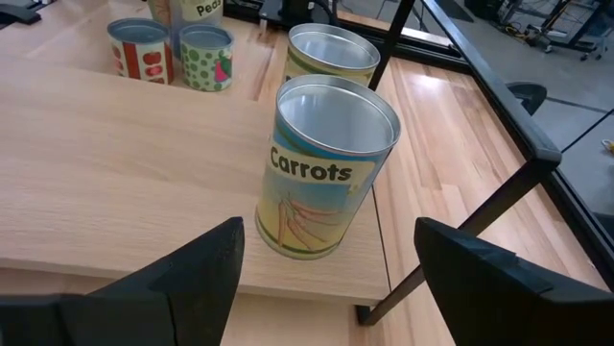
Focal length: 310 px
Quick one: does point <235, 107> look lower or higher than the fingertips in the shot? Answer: higher
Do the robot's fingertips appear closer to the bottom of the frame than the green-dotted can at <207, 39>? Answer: yes
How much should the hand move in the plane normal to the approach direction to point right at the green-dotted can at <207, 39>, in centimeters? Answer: 12.8 left; 7.7 up
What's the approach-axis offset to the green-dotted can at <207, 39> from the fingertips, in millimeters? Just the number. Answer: 309
